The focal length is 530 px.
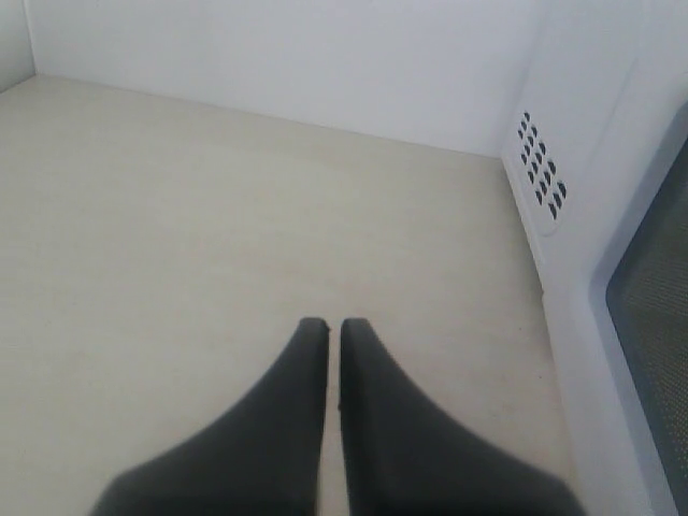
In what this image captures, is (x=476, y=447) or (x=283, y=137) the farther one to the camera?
(x=283, y=137)

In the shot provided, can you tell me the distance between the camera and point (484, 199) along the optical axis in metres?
0.571

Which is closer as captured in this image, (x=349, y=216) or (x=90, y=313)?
(x=90, y=313)

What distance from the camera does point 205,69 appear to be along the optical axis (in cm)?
63.3

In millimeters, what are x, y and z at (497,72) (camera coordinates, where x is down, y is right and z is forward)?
(-178, 171, 585)

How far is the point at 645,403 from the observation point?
287 millimetres

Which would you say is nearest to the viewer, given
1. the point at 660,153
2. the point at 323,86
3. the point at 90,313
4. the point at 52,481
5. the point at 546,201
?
the point at 52,481

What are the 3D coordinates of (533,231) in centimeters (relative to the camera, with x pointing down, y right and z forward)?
(-0.2, 17.4, 48.2)

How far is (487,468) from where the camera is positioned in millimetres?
61

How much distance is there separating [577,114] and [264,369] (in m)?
0.307

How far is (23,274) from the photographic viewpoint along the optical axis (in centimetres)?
38.2

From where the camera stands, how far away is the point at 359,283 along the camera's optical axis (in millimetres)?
424

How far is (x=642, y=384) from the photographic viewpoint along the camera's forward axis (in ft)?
0.957

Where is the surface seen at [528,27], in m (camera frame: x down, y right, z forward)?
(-0.214, 0.193, 0.553)

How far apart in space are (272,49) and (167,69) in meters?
0.135

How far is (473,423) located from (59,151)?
0.460m

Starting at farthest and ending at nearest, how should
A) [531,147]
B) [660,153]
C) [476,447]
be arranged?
[531,147], [660,153], [476,447]

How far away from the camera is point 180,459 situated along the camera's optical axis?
61 millimetres

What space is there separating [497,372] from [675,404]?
4.57 inches

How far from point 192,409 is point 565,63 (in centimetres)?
40.5

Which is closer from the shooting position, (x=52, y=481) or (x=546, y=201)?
(x=52, y=481)

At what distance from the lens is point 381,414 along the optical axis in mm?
76

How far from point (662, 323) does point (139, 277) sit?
340mm
